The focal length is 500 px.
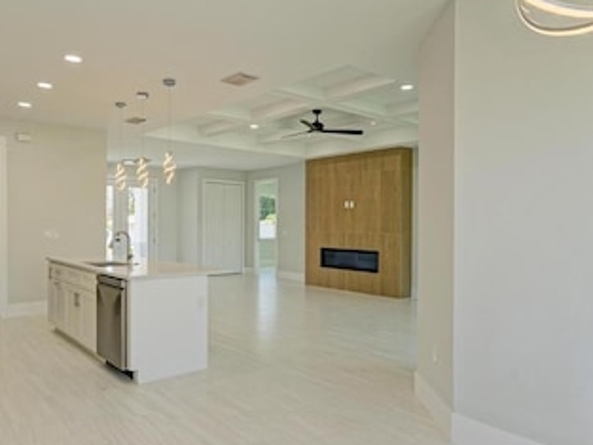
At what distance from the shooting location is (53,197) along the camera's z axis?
6.70m

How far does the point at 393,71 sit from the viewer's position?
450cm

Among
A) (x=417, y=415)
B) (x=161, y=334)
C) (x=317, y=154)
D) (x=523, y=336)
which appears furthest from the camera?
(x=317, y=154)

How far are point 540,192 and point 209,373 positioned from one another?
2.88 meters

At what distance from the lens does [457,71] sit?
304 centimetres

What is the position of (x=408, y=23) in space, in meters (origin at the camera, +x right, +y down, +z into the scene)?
(0.74, -1.36, 3.48)

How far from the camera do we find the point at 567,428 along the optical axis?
8.38 ft

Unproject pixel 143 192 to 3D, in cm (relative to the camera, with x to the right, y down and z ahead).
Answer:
(-363, -70, 1124)

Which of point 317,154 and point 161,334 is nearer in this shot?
point 161,334

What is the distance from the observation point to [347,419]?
327cm

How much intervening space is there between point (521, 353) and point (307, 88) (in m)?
4.16

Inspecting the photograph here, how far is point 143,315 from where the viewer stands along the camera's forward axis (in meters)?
3.88

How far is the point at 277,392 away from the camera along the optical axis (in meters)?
3.73

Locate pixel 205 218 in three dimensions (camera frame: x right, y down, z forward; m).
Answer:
(-2.20, -0.08, 11.48)

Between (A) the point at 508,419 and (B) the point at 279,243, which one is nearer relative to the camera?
(A) the point at 508,419

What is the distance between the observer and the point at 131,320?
3822 mm

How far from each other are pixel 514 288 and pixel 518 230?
32 centimetres

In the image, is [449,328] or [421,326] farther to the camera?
[421,326]

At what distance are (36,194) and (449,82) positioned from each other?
5.67 meters

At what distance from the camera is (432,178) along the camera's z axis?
140 inches

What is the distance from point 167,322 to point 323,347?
5.96 ft

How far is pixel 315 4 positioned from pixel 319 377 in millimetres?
2846

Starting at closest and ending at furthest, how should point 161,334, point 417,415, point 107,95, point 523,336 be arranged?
point 523,336 < point 417,415 < point 161,334 < point 107,95
